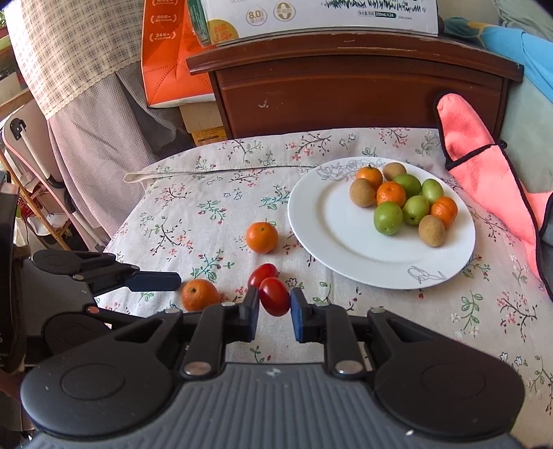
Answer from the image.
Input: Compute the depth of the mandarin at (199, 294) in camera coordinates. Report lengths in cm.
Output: About 19.8 centimetres.
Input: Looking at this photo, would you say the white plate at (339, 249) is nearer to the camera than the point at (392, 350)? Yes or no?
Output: no
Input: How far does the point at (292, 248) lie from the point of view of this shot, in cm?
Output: Maybe 24.5 centimetres.
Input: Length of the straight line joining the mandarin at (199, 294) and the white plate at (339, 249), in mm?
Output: That's roughly 126 millimetres.
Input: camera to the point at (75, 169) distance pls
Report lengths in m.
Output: Its depth is about 0.468 metres.
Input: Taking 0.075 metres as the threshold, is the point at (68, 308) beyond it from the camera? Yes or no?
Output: yes
